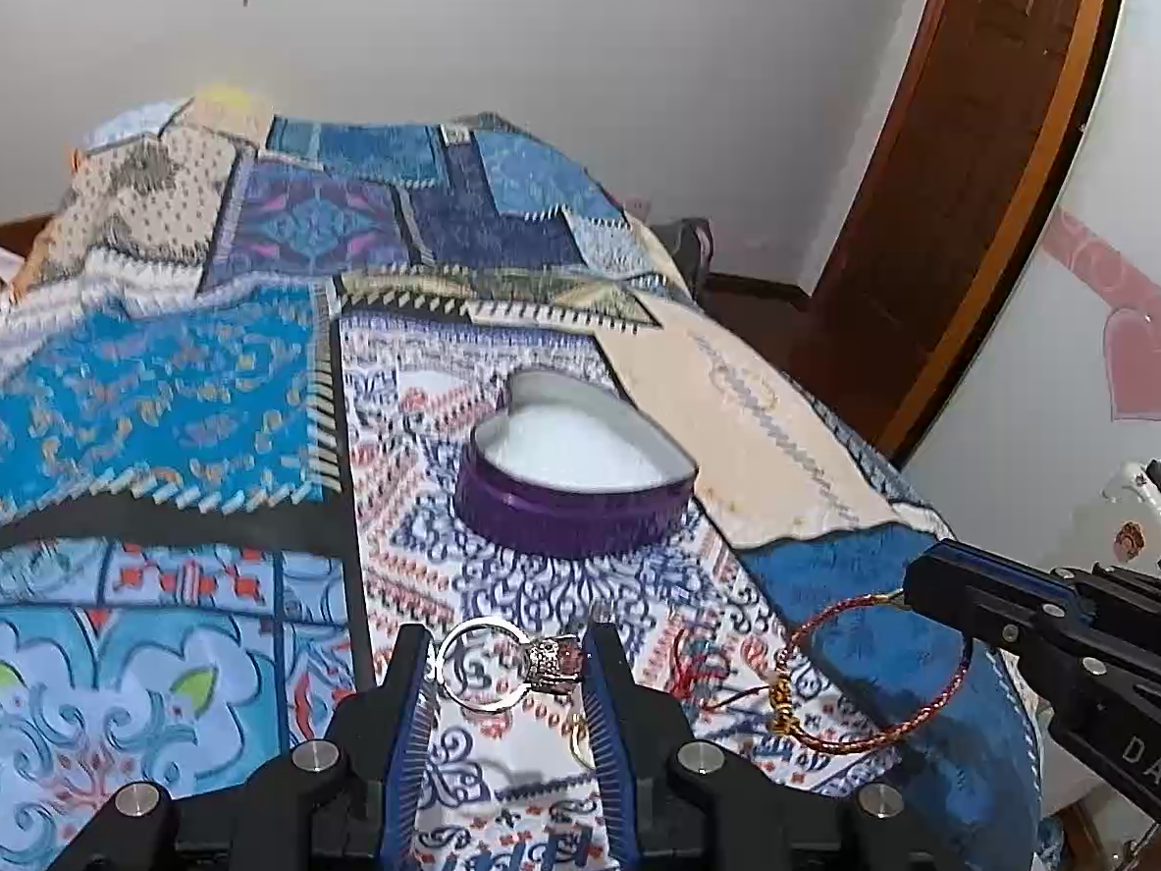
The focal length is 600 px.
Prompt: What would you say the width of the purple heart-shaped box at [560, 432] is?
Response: 9.7cm

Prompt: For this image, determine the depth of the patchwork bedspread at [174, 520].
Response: 21.3cm

